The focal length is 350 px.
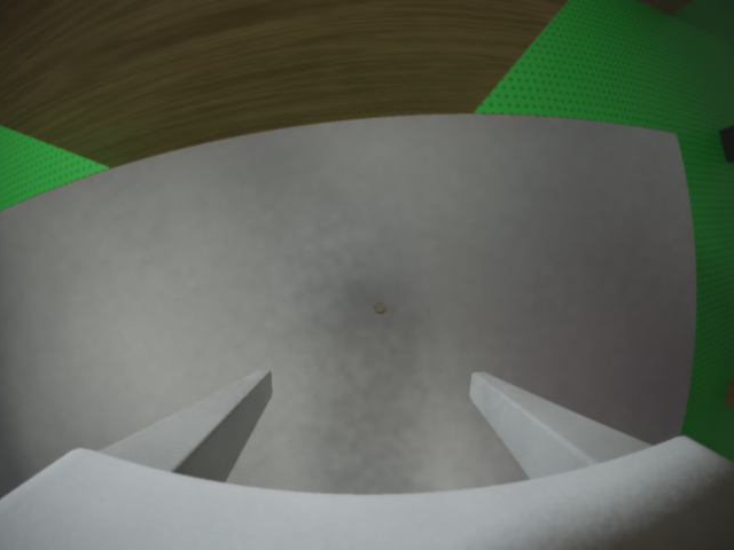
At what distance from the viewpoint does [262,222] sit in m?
0.300

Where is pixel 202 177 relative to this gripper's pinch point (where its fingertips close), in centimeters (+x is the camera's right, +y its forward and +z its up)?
(-15.8, 14.1, 14.5)

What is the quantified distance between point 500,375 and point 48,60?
899mm

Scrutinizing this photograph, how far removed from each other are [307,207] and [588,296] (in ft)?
0.992

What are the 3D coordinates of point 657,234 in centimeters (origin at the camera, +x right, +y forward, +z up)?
(36.2, 32.5, 5.0)

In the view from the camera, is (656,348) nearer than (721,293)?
Yes

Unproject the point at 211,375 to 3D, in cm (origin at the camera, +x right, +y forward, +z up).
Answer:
(-14.9, 30.2, -9.7)

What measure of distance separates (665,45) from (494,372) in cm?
242.8

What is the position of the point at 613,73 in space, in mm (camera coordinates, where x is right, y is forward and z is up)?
(1210, 1196, 967)

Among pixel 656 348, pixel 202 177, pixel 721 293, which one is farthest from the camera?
pixel 721 293

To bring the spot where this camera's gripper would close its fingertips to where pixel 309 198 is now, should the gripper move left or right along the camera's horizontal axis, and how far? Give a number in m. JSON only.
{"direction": "left", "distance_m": 0.054}

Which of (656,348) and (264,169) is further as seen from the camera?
(656,348)

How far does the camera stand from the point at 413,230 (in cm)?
30.8

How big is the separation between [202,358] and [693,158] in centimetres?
228.7

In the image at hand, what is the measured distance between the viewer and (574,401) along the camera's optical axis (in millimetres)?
324

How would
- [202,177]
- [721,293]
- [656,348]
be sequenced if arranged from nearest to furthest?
[202,177], [656,348], [721,293]

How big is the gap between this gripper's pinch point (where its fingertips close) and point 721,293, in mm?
2368

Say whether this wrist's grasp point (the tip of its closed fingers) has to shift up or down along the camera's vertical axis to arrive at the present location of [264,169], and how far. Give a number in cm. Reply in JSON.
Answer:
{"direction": "up", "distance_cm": 14.9}

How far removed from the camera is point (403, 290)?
0.309m

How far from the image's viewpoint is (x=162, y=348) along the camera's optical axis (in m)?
0.299

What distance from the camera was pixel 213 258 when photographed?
0.981ft

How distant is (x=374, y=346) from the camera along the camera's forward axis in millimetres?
310

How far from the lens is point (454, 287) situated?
0.312 meters

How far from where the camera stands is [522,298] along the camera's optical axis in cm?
31.6

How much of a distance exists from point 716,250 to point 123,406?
2.474 meters

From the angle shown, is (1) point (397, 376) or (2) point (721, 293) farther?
(2) point (721, 293)

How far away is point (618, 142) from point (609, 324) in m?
0.213
